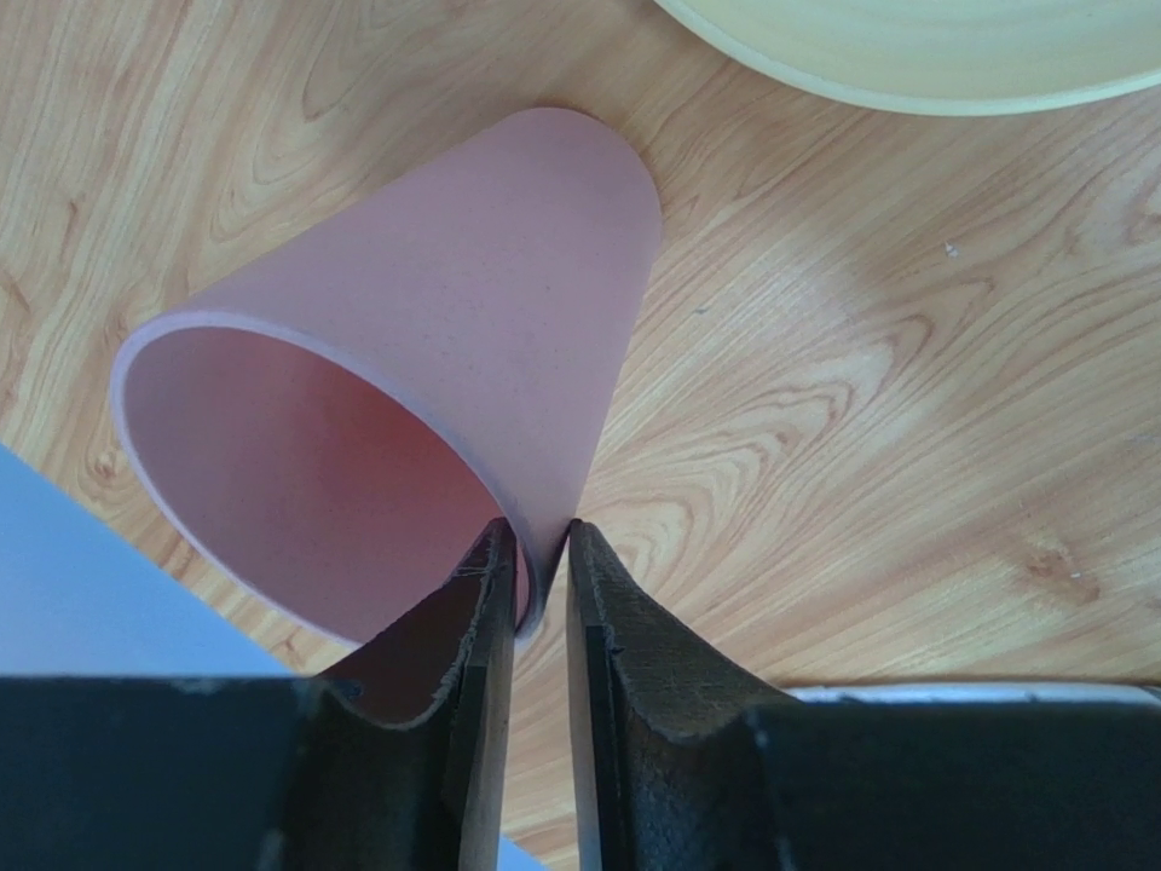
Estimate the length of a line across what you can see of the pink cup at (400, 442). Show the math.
Actual size: about 10.6 cm
Opposite edges: (204, 554), (637, 308)
Size in the image = sqrt((637 - 204)^2 + (554 - 308)^2) = 498 px
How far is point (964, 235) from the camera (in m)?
0.21
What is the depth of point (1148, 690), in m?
0.26
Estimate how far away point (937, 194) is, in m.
0.20
